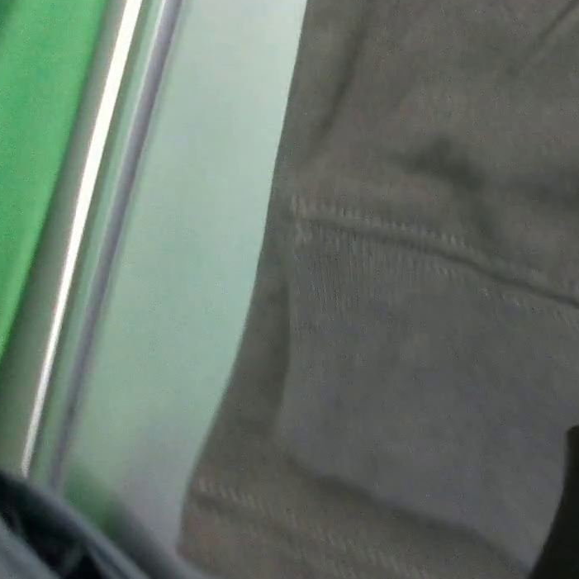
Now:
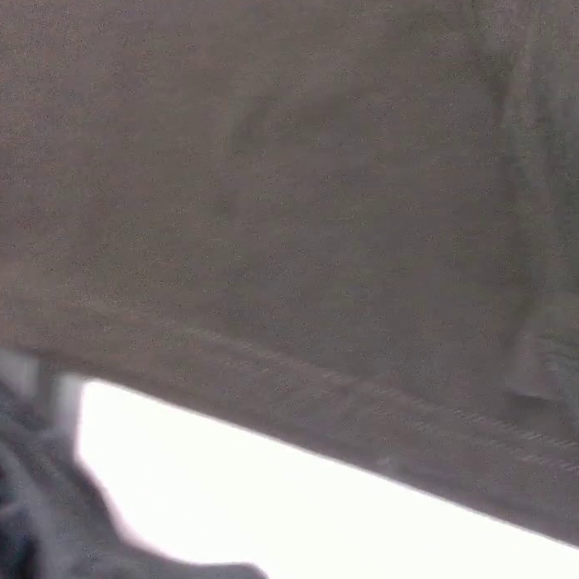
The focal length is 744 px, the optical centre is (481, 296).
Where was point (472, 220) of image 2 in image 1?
out of view
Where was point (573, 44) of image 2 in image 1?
out of view
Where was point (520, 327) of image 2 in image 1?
out of view
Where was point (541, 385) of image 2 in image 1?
out of view
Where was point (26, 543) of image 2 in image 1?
out of view
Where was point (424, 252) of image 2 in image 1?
out of view
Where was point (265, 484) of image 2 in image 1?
out of view
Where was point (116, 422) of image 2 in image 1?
out of view
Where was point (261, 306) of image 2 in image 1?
out of view
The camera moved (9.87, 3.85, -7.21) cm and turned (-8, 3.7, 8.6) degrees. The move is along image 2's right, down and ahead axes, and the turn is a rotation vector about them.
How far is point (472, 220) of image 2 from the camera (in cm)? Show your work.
Same point in image 1: out of view, so can't triangulate
Depth ≈ 19.4 cm
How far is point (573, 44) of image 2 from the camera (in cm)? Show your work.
Same point in image 1: out of view, so can't triangulate
Depth ≈ 17.0 cm
